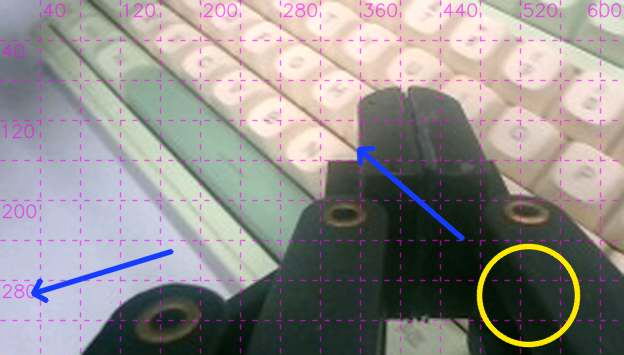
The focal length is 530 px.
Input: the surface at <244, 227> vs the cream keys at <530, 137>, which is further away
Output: the surface at <244, 227>
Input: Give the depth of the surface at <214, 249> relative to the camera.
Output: 153 mm
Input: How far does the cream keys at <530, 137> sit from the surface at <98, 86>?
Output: 151 mm
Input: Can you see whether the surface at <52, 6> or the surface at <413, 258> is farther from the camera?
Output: the surface at <52, 6>
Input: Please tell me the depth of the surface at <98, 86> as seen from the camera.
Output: 198 mm
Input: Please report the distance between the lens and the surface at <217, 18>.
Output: 189 mm
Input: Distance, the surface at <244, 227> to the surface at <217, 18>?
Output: 81 mm
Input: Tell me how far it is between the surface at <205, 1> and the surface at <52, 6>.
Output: 72 mm
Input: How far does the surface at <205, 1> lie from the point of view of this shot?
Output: 195 mm
